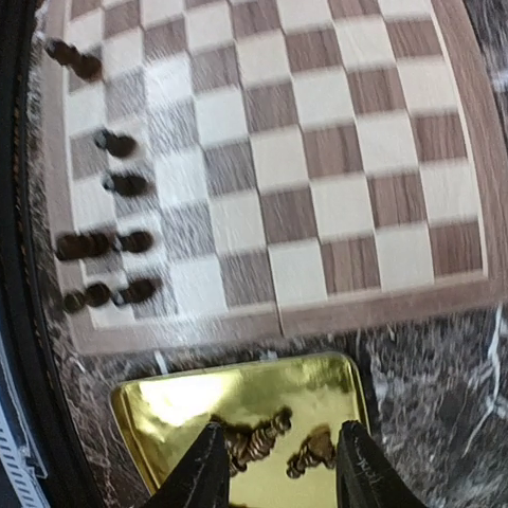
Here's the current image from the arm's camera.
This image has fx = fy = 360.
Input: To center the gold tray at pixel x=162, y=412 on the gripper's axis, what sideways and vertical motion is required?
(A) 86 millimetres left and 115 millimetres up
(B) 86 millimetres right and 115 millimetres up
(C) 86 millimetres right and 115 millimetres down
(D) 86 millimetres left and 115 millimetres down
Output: (D) 86 millimetres left and 115 millimetres down
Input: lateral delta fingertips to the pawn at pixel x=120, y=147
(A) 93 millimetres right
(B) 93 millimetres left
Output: (B) 93 millimetres left
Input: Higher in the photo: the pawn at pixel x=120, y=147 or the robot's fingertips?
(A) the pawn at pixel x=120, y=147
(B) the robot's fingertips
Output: (A) the pawn at pixel x=120, y=147
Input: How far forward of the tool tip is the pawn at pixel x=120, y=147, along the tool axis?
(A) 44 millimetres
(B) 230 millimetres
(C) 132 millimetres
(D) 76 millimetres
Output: (C) 132 millimetres
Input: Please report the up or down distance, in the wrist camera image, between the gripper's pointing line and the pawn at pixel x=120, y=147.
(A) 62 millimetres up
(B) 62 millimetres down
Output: (A) 62 millimetres up
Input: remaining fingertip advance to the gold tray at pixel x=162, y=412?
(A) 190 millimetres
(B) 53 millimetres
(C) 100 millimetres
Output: (C) 100 millimetres
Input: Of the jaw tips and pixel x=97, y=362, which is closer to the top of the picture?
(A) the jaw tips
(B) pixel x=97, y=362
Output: (B) pixel x=97, y=362
